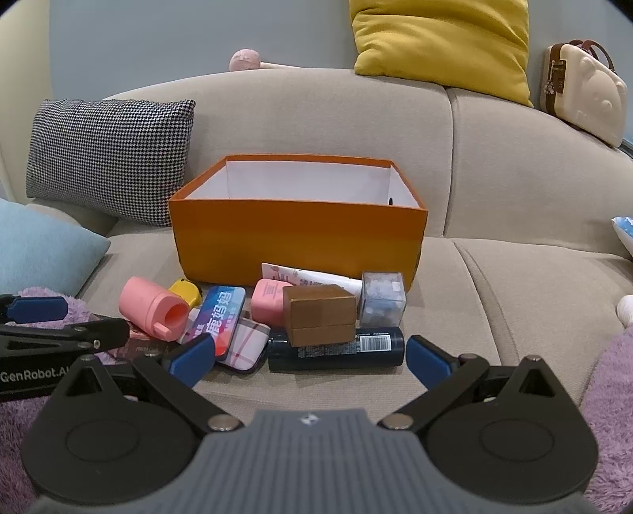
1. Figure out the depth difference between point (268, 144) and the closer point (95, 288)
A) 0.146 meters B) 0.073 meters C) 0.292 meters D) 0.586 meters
A
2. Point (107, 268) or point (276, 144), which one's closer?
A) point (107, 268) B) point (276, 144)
A
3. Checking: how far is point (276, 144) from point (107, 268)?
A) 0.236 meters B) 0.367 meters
B
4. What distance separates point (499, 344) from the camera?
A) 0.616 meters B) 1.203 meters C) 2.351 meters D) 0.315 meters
D
